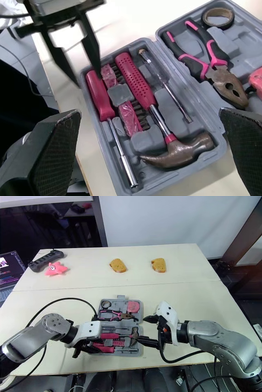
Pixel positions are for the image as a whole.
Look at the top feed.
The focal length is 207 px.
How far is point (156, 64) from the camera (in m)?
0.279
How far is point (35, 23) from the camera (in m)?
0.204
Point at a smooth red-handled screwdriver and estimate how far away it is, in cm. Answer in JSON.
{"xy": [97, 98], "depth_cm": 27.0}
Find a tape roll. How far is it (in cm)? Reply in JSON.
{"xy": [206, 19], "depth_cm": 29.8}
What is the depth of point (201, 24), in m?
0.304
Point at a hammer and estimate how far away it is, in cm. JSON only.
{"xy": [179, 149], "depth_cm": 21.0}
